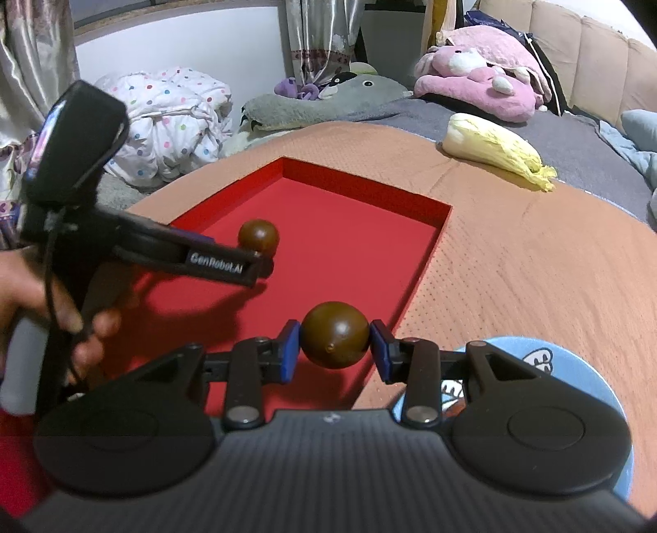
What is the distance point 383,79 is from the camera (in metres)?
1.286

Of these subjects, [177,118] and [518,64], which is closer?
[177,118]

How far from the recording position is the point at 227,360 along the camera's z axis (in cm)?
8.9

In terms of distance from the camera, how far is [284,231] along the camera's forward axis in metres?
0.327

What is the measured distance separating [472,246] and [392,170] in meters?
0.182

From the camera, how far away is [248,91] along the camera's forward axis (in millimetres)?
1308

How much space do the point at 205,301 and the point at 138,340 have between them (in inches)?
2.85

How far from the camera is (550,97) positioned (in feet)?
2.943

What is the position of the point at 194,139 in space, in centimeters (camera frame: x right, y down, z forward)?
(-39.2, -31.8, 75.4)

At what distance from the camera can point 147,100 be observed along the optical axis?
0.623 meters

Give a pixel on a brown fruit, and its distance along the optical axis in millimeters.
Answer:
(335, 334), 126 millimeters

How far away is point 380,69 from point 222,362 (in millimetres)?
2109

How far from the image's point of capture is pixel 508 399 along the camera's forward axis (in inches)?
2.16

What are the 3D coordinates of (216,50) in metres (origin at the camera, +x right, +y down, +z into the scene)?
(-0.524, -0.906, 1.071)

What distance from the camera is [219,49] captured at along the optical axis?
1080 millimetres

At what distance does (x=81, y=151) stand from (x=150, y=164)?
0.726 metres

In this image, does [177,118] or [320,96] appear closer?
[177,118]
